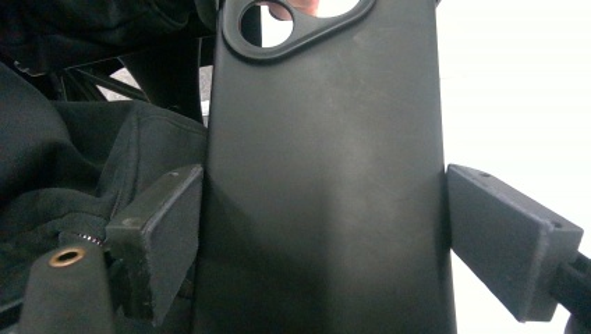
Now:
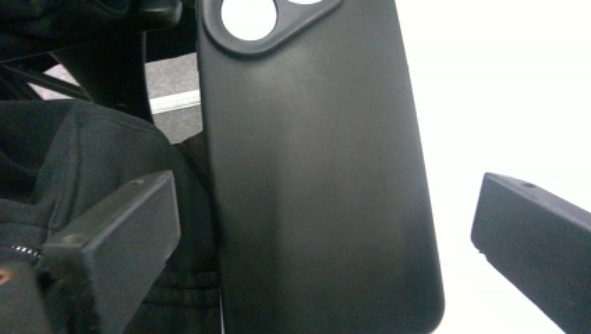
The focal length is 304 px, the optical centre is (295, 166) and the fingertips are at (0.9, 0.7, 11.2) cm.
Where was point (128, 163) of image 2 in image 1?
[180, 161]
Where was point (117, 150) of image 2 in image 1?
[171, 149]
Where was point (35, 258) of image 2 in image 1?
[98, 246]
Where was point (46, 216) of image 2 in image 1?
[109, 208]
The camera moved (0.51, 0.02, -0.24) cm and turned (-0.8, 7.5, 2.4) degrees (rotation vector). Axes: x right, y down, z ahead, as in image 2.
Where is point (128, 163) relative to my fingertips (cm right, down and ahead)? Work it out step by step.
Match in image 1: (180, 161)
Lens distortion: small
With the camera's turn undone = (180, 161) rotated by (0.8, -7.5, -2.4) degrees = (132, 162)
Parallax in x = 132 - 128 = 4 px, too small to triangulate
Estimated depth: about 24.2 cm
Right of the camera = (x - centre x) * depth / focal length = (128 - 295) * 24.2 / 304 = -13.3 cm
Down from the camera = (y - centre y) * depth / focal length = (163 - 166) * 24.2 / 304 = -0.2 cm
From the fingertips = (right, down, depth) - fingertips = (-13.3, -0.2, 24.2) - (0.9, 0.7, 11.2) = (-14.2, -0.9, 13.0) cm
Would closing now pinch that exact spot? no
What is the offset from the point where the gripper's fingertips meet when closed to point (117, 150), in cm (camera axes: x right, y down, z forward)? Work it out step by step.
Match in image 1: (171, 149)
Lens distortion: small
With the camera's turn undone = (171, 149) rotated by (0.8, -7.5, -2.4) degrees = (121, 150)
Parallax in x = 121 - 117 = 4 px, too small to triangulate
Estimated depth: about 24.2 cm
Right of the camera = (x - centre x) * depth / focal length = (117 - 295) * 24.2 / 304 = -14.2 cm
Down from the camera = (y - centre y) * depth / focal length = (150 - 166) * 24.2 / 304 = -1.3 cm
From the fingertips = (right, down, depth) - fingertips = (-14.2, -1.3, 24.2) - (0.9, 0.7, 11.2) = (-15.1, -2.0, 13.0) cm
Would closing now pinch that exact spot? no
